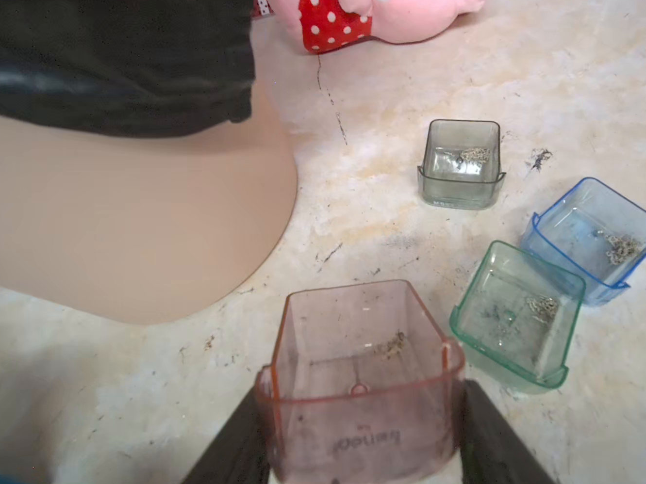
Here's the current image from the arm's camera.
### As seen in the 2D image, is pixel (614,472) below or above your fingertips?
Below

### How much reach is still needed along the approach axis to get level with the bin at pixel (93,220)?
6.5 centimetres

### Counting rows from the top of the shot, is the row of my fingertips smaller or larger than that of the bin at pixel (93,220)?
Larger

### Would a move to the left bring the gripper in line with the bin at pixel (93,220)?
Yep

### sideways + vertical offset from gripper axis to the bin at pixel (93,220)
11.9 centimetres left and 2.6 centimetres up

